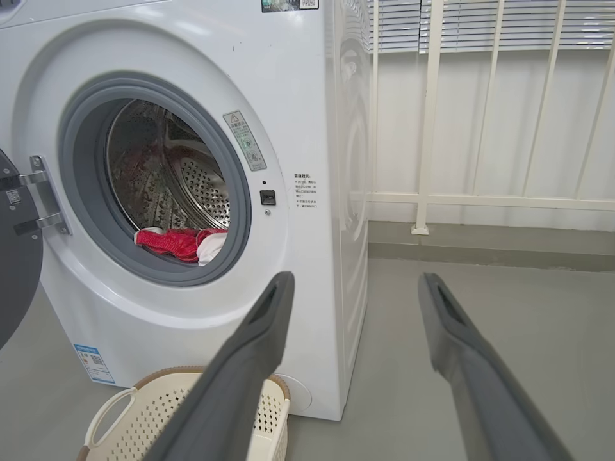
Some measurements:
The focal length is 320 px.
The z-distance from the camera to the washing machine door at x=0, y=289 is 0.502 m.
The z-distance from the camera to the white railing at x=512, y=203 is 1.087 m.
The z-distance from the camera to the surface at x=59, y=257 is 0.593 m.
